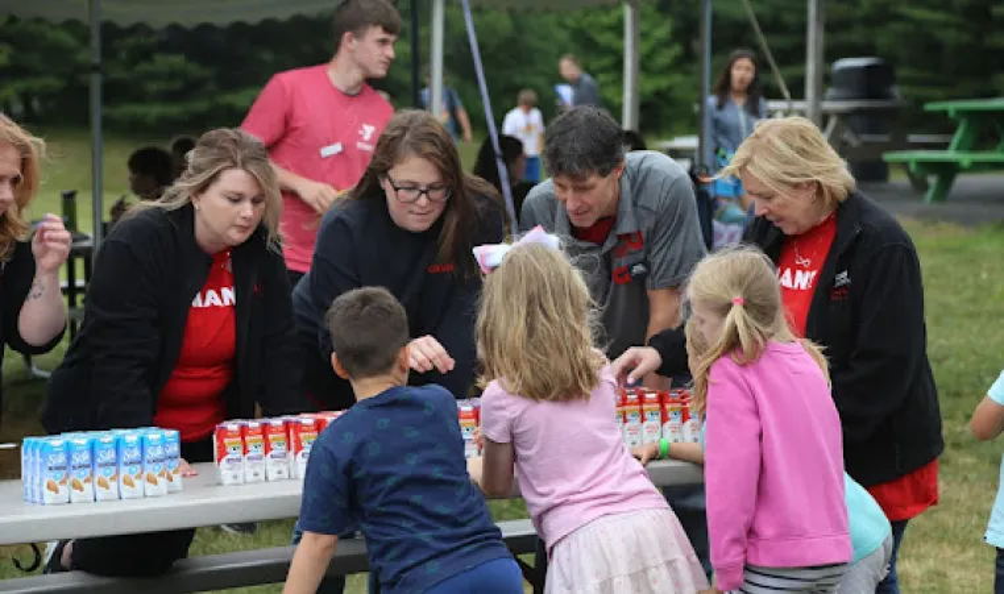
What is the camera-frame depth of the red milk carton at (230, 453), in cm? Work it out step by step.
Edge pixels: (227, 421), (229, 485)
Physical size across the view ≈ 15.3 cm
Size in the image = √((229 - 227)² + (485 - 421)²) = 64 px
Focal length ≈ 1530 px
Depth = focal length × physical size / size in the image = 1530 × 15.3 / 64 = 365.8 cm
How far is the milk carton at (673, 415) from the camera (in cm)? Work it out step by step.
Edge pixels: (673, 390), (672, 441)
Physical size across the view ≈ 13.8 cm
Size in the image = √((673 - 672)² + (441 - 390)²) = 51 px
Depth = focal length × physical size / size in the image = 1530 × 13.8 / 51 = 414.0 cm
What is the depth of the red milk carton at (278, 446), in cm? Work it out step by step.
Edge pixels: (276, 418), (278, 480)
Physical size across the view ≈ 15.2 cm
Size in the image = √((278 - 276)² + (480 - 418)²) = 62 px
Depth = focal length × physical size / size in the image = 1530 × 15.2 / 62 = 375.1 cm
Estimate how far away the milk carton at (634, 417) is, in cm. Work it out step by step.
Edge pixels: (633, 388), (633, 446)
Physical size across the view ≈ 15.3 cm
Size in the image = 446 - 388 = 58 px
Depth = focal length × physical size / size in the image = 1530 × 15.3 / 58 = 403.6 cm
